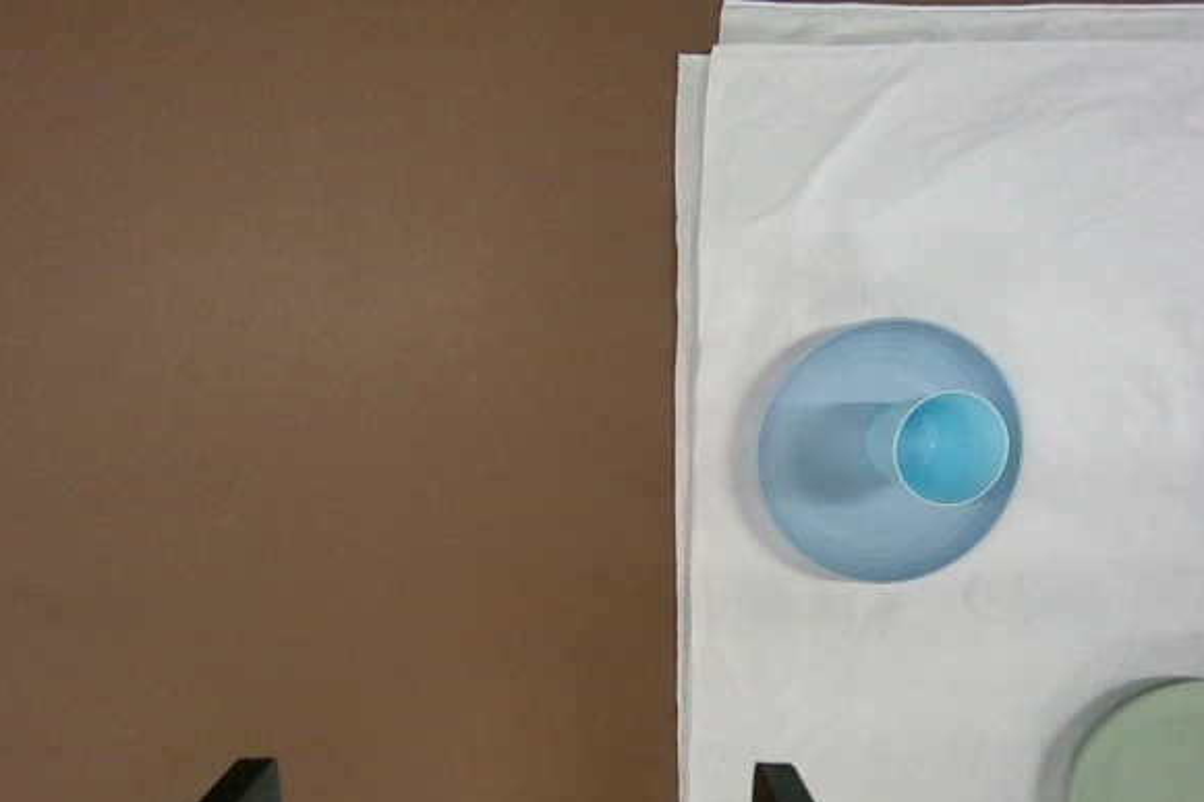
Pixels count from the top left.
In reality, the cup near <939, 444> is 102 millimetres wide.
Looking through the camera, the cup near <939, 444> is about 575 millimetres away.
